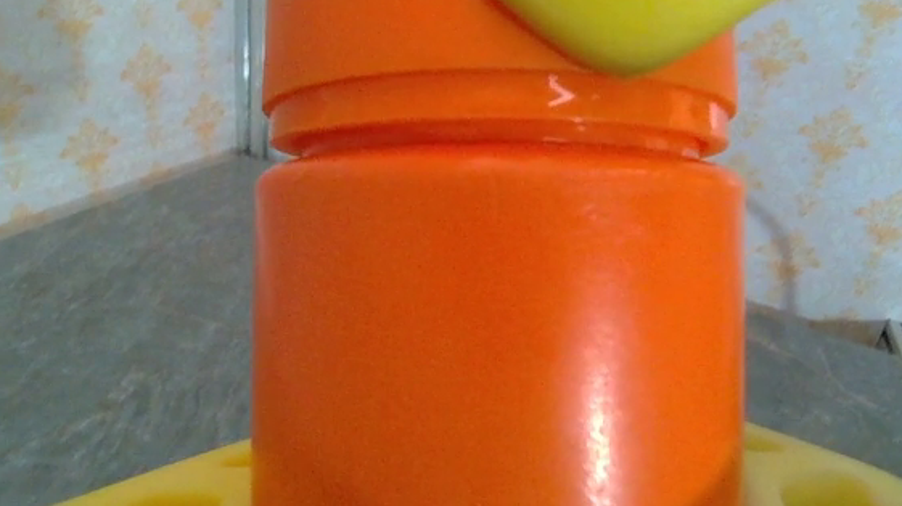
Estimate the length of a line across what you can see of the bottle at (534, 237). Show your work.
Physical span ≈ 4.9 cm
Opposite edges: (258, 237), (742, 237)
Span in pixels = 742 − 258 = 484 px
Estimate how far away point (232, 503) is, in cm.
6.7
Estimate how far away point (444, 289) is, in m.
0.052
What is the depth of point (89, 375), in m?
0.376
